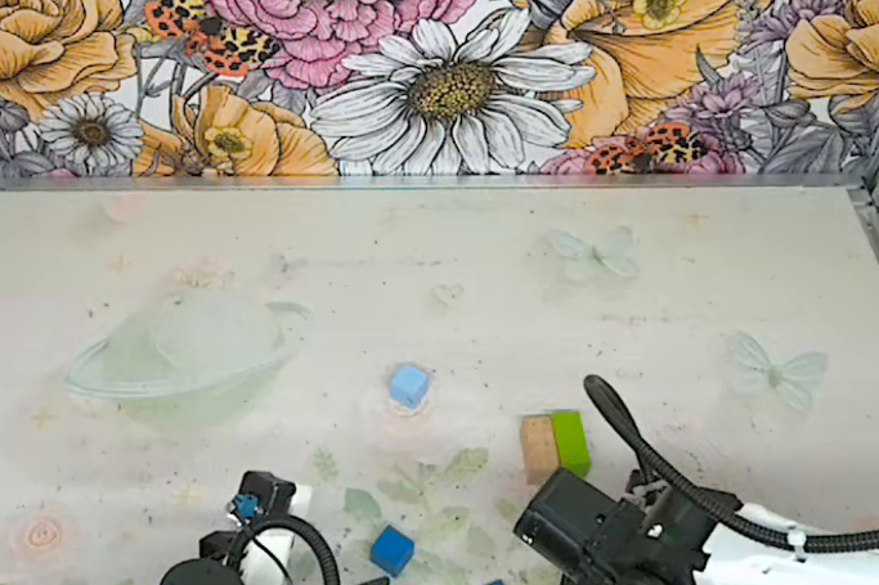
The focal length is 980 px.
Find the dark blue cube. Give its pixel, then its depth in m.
(391, 550), 0.910 m
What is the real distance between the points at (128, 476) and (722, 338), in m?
0.660
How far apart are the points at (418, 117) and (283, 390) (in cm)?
38.3
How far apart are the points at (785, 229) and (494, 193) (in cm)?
36.3
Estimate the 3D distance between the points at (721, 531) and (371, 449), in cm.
46.0
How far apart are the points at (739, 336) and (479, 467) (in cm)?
34.3
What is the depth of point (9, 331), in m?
1.091
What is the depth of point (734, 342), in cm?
108.8
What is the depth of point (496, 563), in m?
0.921
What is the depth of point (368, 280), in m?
1.139
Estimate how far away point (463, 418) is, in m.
1.020
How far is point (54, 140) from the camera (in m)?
1.233
